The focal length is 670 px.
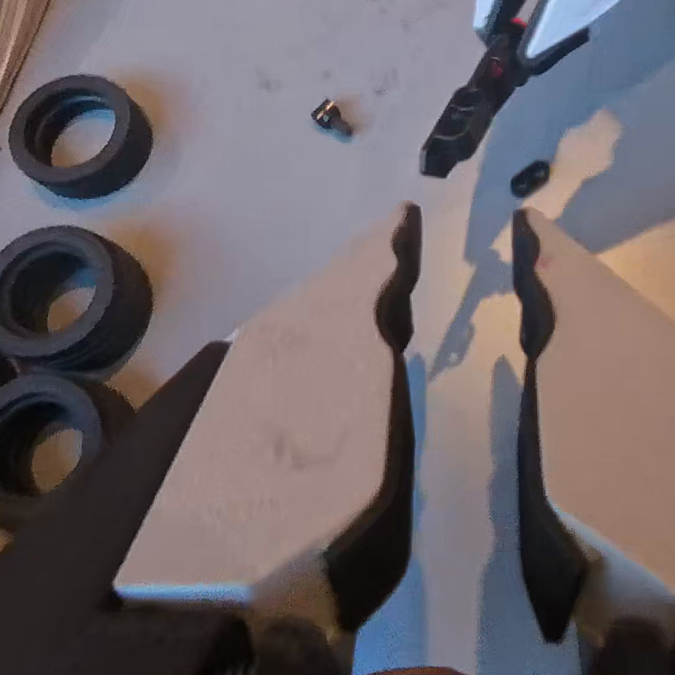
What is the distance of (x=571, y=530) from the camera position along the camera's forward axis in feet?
0.222

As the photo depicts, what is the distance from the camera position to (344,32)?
24.4cm

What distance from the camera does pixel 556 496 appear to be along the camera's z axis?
7.1 cm

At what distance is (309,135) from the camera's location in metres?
0.238

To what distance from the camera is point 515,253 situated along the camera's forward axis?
122 mm

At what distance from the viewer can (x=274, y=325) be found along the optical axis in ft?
0.333

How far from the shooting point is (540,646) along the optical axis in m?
0.186
